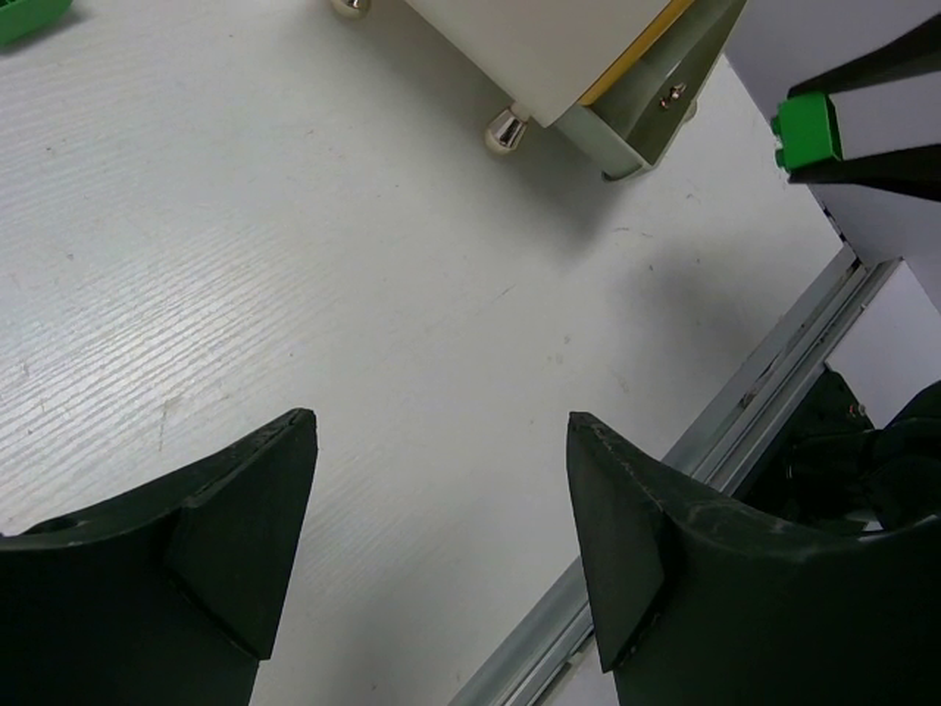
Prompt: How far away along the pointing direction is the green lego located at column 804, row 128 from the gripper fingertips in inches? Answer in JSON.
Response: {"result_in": 6.6}

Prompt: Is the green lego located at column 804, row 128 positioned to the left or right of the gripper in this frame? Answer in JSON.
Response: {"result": "right"}

